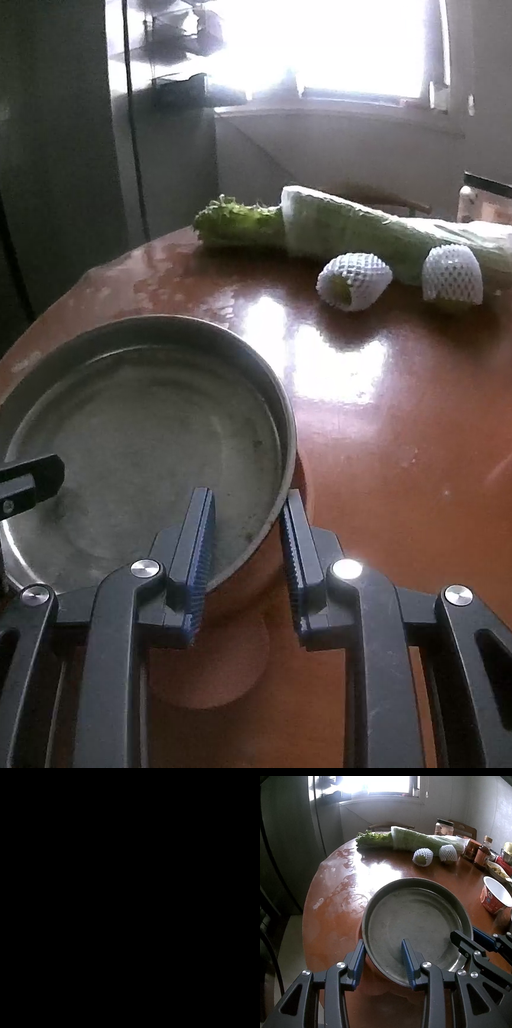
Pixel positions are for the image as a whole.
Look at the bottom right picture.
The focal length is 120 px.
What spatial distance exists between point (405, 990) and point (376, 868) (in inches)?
11.11

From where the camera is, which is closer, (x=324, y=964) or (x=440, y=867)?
(x=324, y=964)

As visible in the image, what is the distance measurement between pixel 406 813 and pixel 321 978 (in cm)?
144.7

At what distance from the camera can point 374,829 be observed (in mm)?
1084

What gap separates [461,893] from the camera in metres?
0.254

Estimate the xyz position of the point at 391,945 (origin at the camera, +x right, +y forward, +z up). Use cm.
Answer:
(0.7, 13.2, -5.0)

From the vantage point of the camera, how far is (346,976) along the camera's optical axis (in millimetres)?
67

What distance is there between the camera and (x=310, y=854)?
65.5 centimetres

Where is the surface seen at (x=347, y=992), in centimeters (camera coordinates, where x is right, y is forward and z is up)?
(-5.1, 11.5, -11.7)

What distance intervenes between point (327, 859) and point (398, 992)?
0.430 m

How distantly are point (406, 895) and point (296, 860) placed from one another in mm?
900

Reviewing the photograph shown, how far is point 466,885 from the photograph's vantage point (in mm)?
280

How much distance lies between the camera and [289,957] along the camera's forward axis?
2.487ft

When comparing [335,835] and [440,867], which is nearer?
[440,867]

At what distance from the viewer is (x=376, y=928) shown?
13.7 centimetres

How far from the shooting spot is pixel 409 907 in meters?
0.160

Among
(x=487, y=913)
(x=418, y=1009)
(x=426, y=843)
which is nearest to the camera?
(x=418, y=1009)
